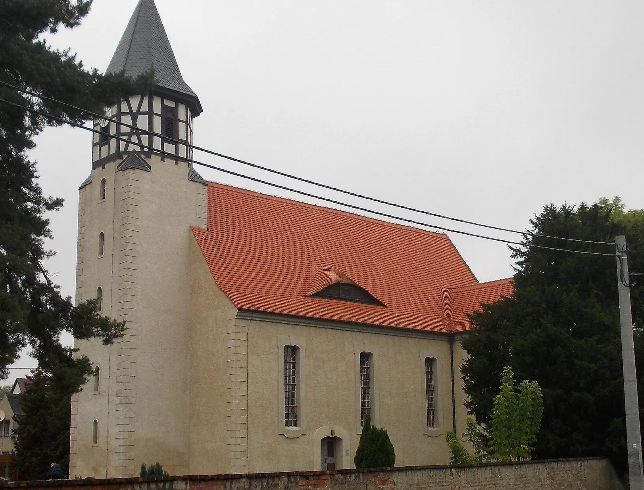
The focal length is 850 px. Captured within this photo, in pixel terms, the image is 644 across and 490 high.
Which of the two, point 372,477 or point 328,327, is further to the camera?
point 328,327

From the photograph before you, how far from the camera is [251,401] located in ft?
85.8

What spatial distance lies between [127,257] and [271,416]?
6700 millimetres

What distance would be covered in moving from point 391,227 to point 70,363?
22.4 m

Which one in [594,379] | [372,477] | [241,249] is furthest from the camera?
[241,249]

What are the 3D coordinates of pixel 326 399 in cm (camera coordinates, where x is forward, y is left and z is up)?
(2863, -15, -517)

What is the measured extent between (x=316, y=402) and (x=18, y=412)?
4389 centimetres

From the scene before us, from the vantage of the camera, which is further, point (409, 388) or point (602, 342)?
point (409, 388)

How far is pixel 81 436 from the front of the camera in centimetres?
2725

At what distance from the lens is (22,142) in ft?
54.4

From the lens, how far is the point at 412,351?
32.4 metres

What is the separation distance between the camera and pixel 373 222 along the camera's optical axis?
122 feet

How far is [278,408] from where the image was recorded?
27.0 metres

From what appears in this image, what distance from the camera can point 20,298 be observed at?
15.7m

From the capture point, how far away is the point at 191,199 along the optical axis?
29.1 m

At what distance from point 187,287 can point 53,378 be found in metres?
10.7

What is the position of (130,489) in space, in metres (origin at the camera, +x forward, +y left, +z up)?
(10.90, 2.43, -3.11)

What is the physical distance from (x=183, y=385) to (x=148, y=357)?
1.59 meters

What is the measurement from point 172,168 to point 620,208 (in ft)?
90.4

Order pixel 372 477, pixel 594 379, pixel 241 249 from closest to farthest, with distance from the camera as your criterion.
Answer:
pixel 372 477 → pixel 594 379 → pixel 241 249

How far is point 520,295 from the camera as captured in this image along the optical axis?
2780 cm

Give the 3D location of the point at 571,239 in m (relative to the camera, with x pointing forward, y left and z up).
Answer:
(24.46, -7.16, 0.15)
